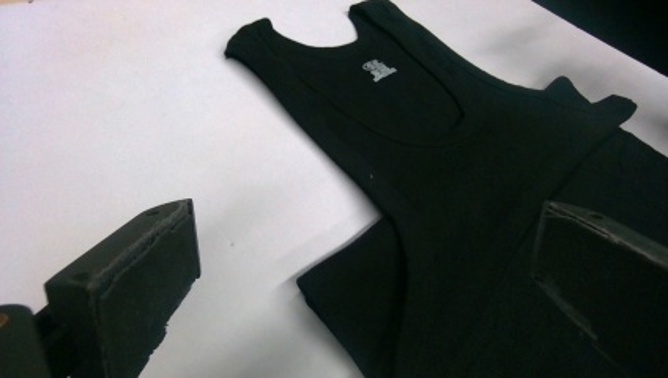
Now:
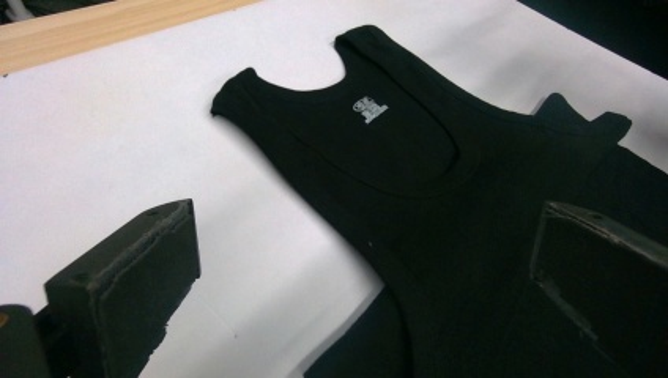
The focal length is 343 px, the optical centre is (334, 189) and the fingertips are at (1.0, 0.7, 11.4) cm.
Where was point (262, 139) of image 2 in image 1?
[273, 80]
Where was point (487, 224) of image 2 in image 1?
[488, 174]
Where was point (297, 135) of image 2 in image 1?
[307, 81]
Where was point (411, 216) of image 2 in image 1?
[413, 160]
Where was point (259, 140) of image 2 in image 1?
[269, 82]
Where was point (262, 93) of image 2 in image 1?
[276, 43]
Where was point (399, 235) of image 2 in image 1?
[400, 174]
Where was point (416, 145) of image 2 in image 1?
[422, 104]
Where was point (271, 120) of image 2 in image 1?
[283, 66]
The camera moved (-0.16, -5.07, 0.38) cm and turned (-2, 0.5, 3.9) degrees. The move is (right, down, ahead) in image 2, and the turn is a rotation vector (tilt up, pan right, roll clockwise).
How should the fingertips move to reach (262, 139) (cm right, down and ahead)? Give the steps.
In image 1: (273, 80)
Lens distortion: small
Without the rotation = (273, 80) rotated by (2, -0.5, -3.9) degrees = (261, 71)
Parallax in y = 71 - 139 = -68 px
Pixels from centre = 71 - 189 = -118 px
Depth = (focal length · move down - pixels from centre · move ahead) / parallax = (343 · (-5.07) - (-118) · 0.38) / (-68) = (-1739.01 - (-44.84)) / (-68) = -1694.17 / (-68) = 24.9 cm
Right of the camera = (x - centre x) · depth / focal length = (262 - 334) · 24.9 / 343 = -5.2 cm
Down from the camera = (y - centre y) · depth / focal length = (139 - 189) · 24.9 / 343 = -3.6 cm
Offset = (right, down, depth) - fingertips = (-5.2, -3.6, 24.9) - (1.0, 0.7, 11.4) = (-6.2, -4.3, 13.5) cm
Is that point where the fingertips would close? no
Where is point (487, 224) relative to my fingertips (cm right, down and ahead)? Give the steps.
In image 1: (488, 174)
Lens distortion: small
Without the rotation = (488, 174) rotated by (2, -0.5, -3.9) degrees = (483, 152)
Parallax in y = 152 - 224 = -72 px
Pixels from centre = 152 - 189 = -37 px
Depth = (focal length · move down - pixels from centre · move ahead) / parallax = (343 · (-5.07) - (-37) · 0.38) / (-72) = (-1739.01 - (-14.06)) / (-72) = -1724.95 / (-72) = 24.0 cm
Right of the camera = (x - centre x) · depth / focal length = (487 - 334) · 24.0 / 343 = 10.7 cm
Down from the camera = (y - centre y) · depth / focal length = (224 - 189) · 24.0 / 343 = 2.4 cm
Offset = (right, down, depth) - fingertips = (10.7, 2.4, 24.0) - (1.0, 0.7, 11.4) = (9.7, 1.7, 12.6) cm
Is that point where the fingertips would close? no
